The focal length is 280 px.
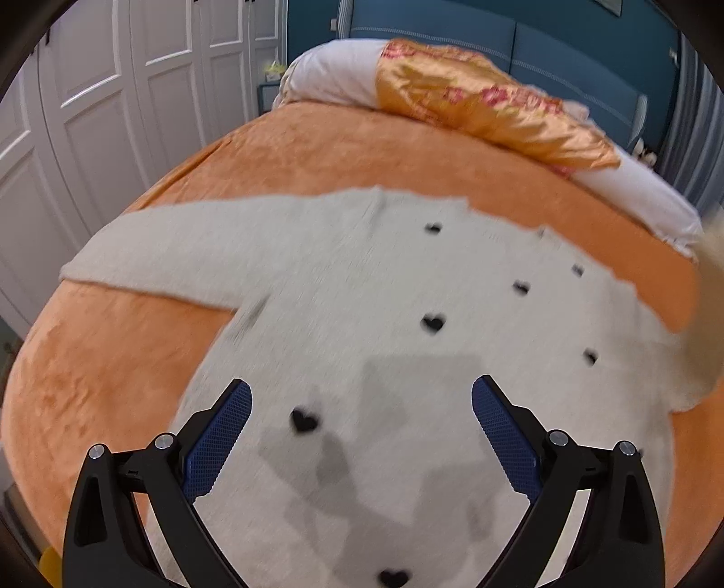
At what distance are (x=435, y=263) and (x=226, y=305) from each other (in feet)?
0.712

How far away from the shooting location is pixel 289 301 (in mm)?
247

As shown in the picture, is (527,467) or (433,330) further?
(433,330)

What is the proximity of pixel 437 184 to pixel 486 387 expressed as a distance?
0.394 metres

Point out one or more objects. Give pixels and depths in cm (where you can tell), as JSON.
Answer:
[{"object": "white pillow", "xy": [335, 73], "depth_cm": 63.2}, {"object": "orange bedspread", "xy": [113, 362]}, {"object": "orange floral quilt", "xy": [489, 109], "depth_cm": 56.1}, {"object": "blue headboard", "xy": [543, 45]}, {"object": "cream knit sweater", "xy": [362, 290], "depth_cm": 26.2}]

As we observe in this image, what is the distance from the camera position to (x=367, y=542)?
132 mm

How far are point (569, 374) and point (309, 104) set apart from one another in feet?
3.084

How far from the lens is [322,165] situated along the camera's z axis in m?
0.425

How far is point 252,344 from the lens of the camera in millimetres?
215

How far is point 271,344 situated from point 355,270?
11.2 centimetres

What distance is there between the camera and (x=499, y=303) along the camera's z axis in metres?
0.265

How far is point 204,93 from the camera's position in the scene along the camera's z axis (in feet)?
3.006

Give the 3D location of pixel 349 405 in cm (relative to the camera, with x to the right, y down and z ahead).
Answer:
(-1.0, 7.4, 19.3)

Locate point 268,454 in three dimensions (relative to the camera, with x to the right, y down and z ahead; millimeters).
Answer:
(-65, 104, 165)

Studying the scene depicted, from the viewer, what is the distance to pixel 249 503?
5.55 inches

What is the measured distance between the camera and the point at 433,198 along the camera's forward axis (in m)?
0.369

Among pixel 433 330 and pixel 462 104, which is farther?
pixel 462 104

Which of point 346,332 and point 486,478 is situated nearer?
point 486,478
